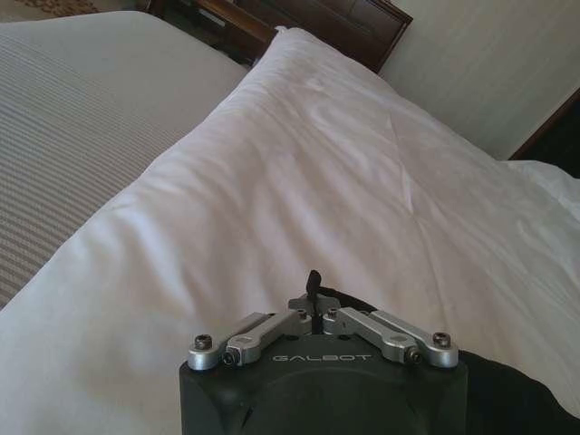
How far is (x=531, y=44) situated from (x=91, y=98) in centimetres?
336.2

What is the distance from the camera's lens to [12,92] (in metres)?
0.550

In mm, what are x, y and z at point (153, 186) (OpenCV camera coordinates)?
(-121, -32, 311)

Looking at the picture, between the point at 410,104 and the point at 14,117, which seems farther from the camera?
the point at 410,104

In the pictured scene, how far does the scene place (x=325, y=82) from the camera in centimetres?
86.5

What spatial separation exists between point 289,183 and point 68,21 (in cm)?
83.4

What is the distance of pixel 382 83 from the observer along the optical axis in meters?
1.188

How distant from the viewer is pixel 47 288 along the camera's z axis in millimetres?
207

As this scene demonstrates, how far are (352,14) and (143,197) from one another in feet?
8.654

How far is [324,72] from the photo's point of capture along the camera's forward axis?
0.929 m

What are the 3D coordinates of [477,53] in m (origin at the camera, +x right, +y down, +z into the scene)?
(1.515, -1.386, 2.898)

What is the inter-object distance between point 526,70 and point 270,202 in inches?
135.72

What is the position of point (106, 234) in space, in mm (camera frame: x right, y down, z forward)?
(-133, 9, 255)

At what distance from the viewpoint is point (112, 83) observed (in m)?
0.720

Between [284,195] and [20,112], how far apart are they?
1.452ft

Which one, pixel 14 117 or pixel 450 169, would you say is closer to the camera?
pixel 14 117

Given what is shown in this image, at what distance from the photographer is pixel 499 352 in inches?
13.53

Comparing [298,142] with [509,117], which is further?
[509,117]

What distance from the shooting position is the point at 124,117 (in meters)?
0.651

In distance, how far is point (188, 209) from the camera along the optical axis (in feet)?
0.946

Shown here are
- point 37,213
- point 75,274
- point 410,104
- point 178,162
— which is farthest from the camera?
point 410,104

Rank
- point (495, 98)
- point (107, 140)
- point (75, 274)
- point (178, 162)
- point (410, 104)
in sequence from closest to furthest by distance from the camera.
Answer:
point (75, 274) → point (178, 162) → point (107, 140) → point (410, 104) → point (495, 98)

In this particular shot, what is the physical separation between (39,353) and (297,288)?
0.172 metres
